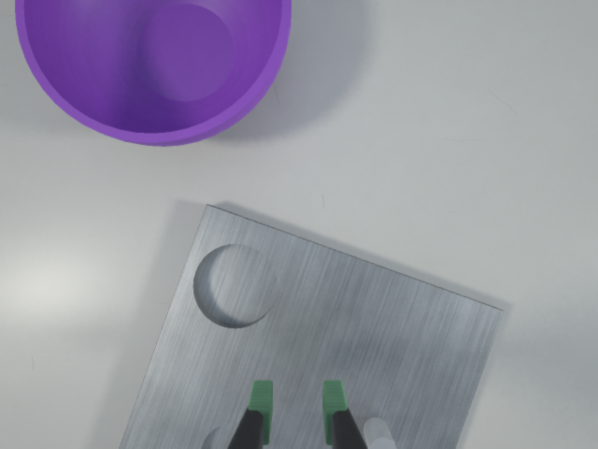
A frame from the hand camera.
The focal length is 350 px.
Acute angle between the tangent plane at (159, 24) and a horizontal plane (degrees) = 0°
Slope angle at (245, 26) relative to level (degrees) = 34°
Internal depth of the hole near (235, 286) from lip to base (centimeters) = 0.9 cm
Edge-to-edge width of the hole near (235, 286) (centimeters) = 5.1 cm
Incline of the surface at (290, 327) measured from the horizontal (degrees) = 0°
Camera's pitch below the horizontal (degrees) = 89°
